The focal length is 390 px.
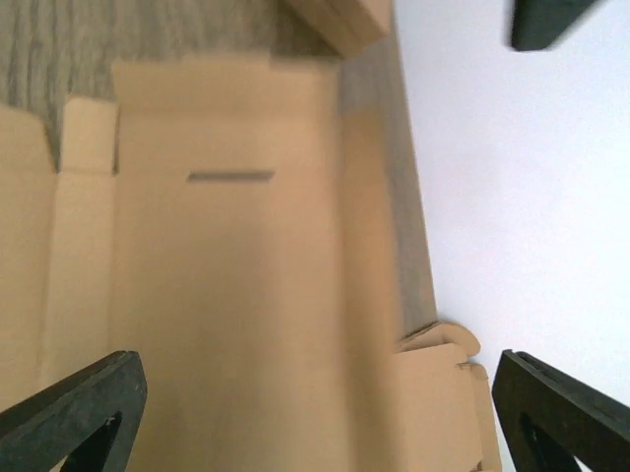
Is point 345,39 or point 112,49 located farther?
point 345,39

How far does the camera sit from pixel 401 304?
48.7 centimetres

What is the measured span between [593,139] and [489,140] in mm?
122

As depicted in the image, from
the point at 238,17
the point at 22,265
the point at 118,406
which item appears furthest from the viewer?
the point at 238,17

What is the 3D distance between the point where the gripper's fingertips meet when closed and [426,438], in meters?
0.401

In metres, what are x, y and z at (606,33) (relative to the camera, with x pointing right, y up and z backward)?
(0.350, 0.241, -0.454)

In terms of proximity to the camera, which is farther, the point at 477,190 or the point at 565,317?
the point at 477,190

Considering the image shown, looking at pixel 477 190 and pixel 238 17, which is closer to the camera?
pixel 238 17

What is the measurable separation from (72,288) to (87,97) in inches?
4.45

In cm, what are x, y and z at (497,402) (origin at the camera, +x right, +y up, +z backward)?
(4.6, -4.1, -9.4)

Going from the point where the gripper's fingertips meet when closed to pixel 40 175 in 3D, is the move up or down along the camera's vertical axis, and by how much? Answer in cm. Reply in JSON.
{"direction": "up", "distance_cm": 6.7}

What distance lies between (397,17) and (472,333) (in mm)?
520

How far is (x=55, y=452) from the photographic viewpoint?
6.5 cm

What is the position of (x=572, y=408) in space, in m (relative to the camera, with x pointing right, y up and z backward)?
(0.045, -0.030, -0.067)

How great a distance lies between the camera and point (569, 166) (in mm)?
483

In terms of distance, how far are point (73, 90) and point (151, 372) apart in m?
0.173

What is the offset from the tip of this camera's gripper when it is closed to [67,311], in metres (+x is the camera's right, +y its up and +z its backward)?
(-0.133, -0.006, -0.109)

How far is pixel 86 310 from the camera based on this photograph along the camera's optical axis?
0.211 meters

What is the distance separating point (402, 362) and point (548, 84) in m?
0.403

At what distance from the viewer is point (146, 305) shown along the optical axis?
0.237m

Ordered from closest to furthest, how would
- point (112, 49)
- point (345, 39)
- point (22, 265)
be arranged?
point (22, 265) → point (112, 49) → point (345, 39)

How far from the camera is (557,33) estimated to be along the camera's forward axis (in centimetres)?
11.3

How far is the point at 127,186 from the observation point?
0.238 metres

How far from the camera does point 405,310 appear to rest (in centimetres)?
49.2

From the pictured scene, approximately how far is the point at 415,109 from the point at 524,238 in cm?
25.8

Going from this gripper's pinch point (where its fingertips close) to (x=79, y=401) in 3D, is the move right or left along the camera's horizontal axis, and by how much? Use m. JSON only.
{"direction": "left", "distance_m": 0.045}

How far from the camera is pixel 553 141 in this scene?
0.493 metres
